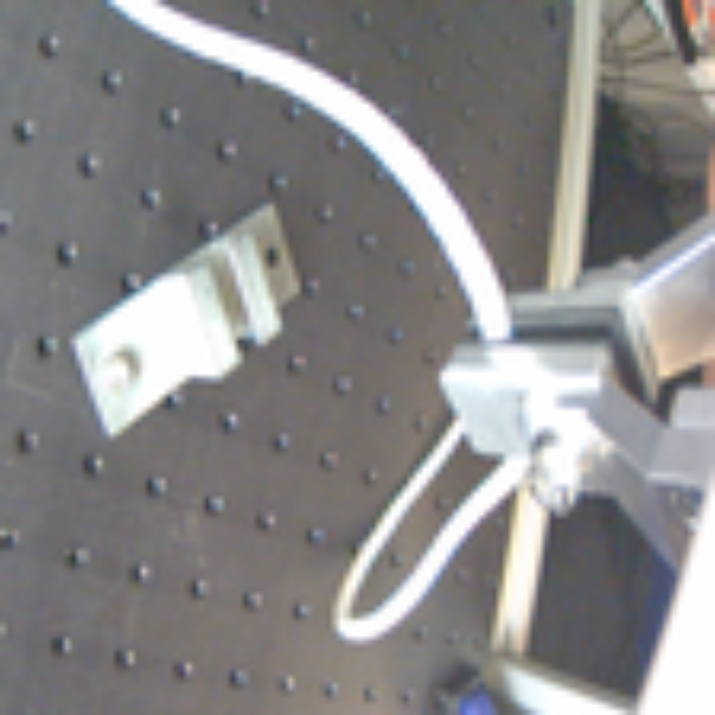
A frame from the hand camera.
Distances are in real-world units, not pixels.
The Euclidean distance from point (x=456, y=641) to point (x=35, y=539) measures 22 cm.
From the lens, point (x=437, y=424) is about 33 cm away.
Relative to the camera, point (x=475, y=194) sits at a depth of 35 cm.
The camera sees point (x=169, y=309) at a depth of 23 cm.
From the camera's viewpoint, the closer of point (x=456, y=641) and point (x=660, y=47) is point (x=456, y=641).
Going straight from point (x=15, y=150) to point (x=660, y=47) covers 158 cm.
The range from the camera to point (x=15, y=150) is 20 cm.
